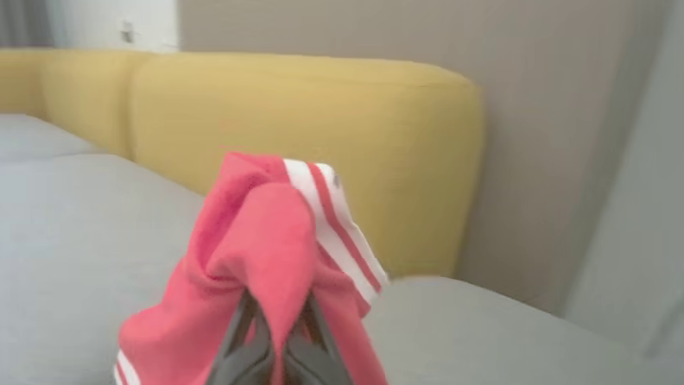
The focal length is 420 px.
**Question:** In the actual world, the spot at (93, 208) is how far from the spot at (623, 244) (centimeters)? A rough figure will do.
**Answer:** 114 centimeters.

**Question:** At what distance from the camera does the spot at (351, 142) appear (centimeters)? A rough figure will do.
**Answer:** 79 centimeters.

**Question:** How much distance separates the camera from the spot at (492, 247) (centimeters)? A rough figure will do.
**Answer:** 95 centimeters.

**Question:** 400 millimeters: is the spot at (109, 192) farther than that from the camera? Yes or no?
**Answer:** Yes.

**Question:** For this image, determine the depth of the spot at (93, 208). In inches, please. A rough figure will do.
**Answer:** 35 inches.

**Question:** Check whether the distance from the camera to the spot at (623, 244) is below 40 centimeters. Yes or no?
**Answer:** No.

